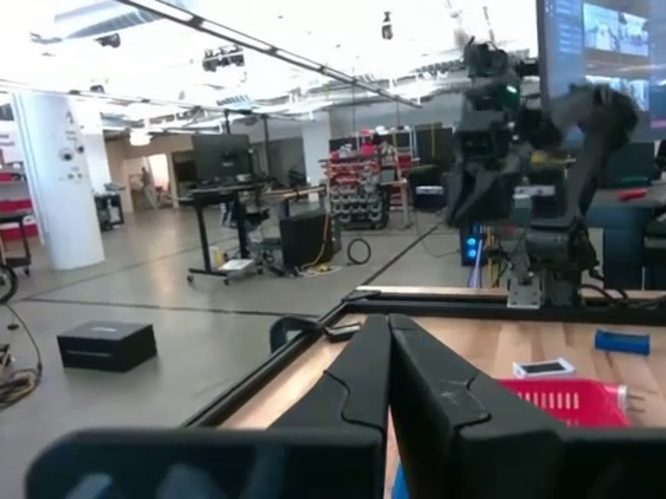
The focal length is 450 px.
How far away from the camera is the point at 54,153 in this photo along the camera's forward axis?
16.220 feet

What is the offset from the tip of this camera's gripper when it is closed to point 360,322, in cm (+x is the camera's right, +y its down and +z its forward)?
(3.3, 10.3, 65.1)

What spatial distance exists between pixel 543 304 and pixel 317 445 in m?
0.760

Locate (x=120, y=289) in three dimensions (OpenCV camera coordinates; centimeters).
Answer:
(-211.6, 39.5, 451.5)

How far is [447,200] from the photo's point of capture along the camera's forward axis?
528mm

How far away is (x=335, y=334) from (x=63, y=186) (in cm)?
529.4

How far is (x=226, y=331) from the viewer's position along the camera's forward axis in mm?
3117

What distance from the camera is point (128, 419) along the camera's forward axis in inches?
83.98

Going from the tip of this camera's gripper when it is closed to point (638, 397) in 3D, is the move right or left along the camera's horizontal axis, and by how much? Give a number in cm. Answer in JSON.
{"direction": "right", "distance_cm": 31.2}

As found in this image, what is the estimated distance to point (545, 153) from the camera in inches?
23.03

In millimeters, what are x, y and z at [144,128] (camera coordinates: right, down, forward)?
(-2276, -1470, 5509)

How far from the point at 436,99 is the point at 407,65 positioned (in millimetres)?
510

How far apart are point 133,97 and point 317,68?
2.152 meters

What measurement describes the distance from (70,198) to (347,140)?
10.504 feet

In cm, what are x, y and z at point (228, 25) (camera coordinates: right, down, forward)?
(-101.0, -216.4, 437.2)

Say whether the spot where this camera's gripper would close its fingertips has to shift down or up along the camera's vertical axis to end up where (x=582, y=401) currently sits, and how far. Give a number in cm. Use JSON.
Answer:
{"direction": "down", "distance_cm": 11.8}

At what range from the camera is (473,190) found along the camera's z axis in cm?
52.5

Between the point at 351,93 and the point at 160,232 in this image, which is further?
the point at 160,232

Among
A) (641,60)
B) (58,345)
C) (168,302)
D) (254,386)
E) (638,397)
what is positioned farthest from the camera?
(168,302)

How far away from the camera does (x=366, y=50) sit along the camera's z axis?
5.102 meters

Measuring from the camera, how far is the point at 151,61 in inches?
203.13

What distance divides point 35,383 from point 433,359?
3.202 meters

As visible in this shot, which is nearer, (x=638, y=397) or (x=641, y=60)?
(x=638, y=397)

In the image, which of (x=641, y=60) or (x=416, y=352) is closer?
(x=416, y=352)

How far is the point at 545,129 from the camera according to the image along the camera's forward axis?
57.7cm

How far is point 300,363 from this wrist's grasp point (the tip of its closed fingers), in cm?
54.6

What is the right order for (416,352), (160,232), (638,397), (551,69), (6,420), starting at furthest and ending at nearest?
(160,232) → (6,420) → (551,69) → (638,397) → (416,352)
